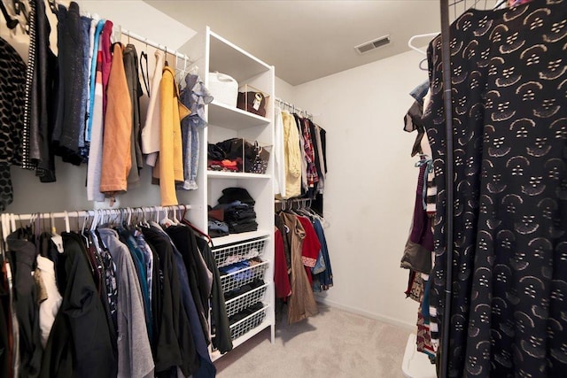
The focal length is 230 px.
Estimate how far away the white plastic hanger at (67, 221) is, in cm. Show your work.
Opposite edges: (66, 211), (68, 232)
Actual size ≈ 9.4 cm
Size in the image = √((68 - 66)² + (232 - 211)²) = 21 px
Depth = focal length · actual size / size in the image = 230 · 9.4 / 21 = 103.0 cm
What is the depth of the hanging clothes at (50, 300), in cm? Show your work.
Opposite edges: (40, 255), (44, 346)
Actual size ≈ 32.6 cm
Size in the image = √((44 - 40)² + (346 - 255)²) = 91 px
Depth = focal length · actual size / size in the image = 230 · 32.6 / 91 = 82.4 cm
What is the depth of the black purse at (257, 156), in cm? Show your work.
Opposite edges: (256, 141), (256, 173)
Actual size ≈ 24.2 cm
Size in the image = 173 - 141 = 32 px
Depth = focal length · actual size / size in the image = 230 · 24.2 / 32 = 173.9 cm
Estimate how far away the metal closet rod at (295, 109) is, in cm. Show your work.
Opposite edges: (275, 101), (312, 118)
Actual size ≈ 43.8 cm
Size in the image = √((312 - 275)² + (118 - 101)²) = 41 px
Depth = focal length · actual size / size in the image = 230 · 43.8 / 41 = 245.7 cm
